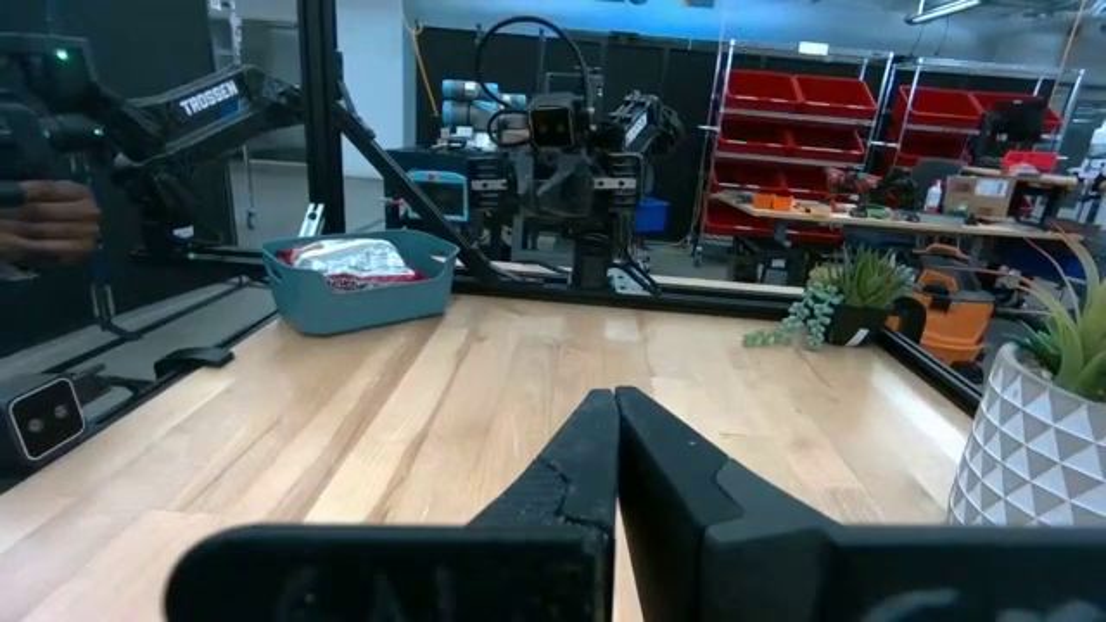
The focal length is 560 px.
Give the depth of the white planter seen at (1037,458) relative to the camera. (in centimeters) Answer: It's 29.7cm away.
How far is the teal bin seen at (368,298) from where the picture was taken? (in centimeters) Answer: About 60.0cm from the camera.
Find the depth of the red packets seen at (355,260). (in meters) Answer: Approximately 0.616m.
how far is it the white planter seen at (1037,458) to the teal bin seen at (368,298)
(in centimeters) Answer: roughly 55.8cm
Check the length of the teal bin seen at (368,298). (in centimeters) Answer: Approximately 19.4cm.
